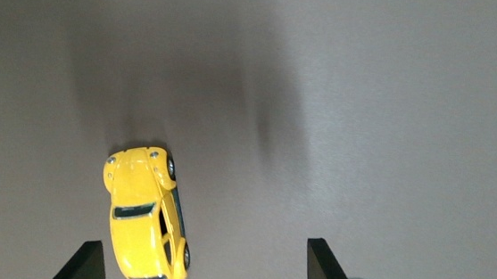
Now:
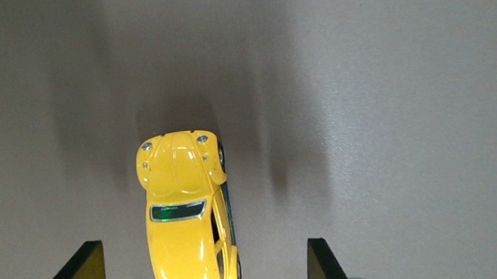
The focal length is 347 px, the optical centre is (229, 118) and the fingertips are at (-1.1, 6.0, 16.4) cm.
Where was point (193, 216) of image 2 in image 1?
[145, 215]
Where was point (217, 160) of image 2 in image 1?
[165, 171]
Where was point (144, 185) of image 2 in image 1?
[110, 191]
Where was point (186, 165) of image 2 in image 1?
[140, 175]
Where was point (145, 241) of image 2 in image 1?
[109, 234]
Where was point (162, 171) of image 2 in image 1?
[123, 180]
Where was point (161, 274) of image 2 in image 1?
[123, 260]
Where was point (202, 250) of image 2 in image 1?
[152, 241]
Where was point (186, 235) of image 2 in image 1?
[139, 230]
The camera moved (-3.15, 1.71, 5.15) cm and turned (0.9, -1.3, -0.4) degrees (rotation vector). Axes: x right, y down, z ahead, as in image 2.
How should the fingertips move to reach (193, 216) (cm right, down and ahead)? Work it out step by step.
Same point in image 1: (145, 215)
Lens distortion: small
Corrected for the turn = (145, 215) rotated by (-0.9, 1.3, 0.4) degrees = (152, 220)
Shift in x = 152 - 193 = -41 px
Pixels from centre = 152 - 229 = -77 px
Depth = (focal length × move right - pixels from centre × move ahead) / shift = (347 × (-3.15) - (-77) × 5.15) / (-41) = (-1093.05 - (-396.55)) / (-41) = -696.5 / (-41) = 17.0 cm
Right of the camera = (x - centre x) × depth / focal length = (193 - 229) × 17.0 / 347 = -1.8 cm
Down from the camera = (y - centre y) × depth / focal length = (216 - 118) × 17.0 / 347 = 4.8 cm
Offset = (right, down, depth) - fingertips = (-1.8, 4.8, 17.0) - (-1.1, 6.0, 16.4) = (-0.7, -1.2, 0.6) cm
Between the fingers? maybe
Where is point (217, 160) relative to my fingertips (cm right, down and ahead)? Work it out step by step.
Same point in image 1: (165, 171)
Lens distortion: small
Corrected for the turn = (165, 171) rotated by (-0.9, 1.3, 0.4) degrees = (173, 176)
Shift in x = 173 - 217 = -44 px
Pixels from centre = 173 - 229 = -56 px
Depth = (focal length × move right - pixels from centre × move ahead) / shift = (347 × (-3.15) - (-56) × 5.15) / (-44) = (-1093.05 - (-288.4)) / (-44) = -804.65 / (-44) = 18.3 cm
Right of the camera = (x - centre x) × depth / focal length = (217 - 229) × 18.3 / 347 = -0.6 cm
Down from the camera = (y - centre y) × depth / focal length = (160 - 118) × 18.3 / 347 = 2.2 cm
Offset = (right, down, depth) - fingertips = (-0.6, 2.2, 18.3) - (-1.1, 6.0, 16.4) = (0.5, -3.8, 1.9) cm
Between the fingers? no
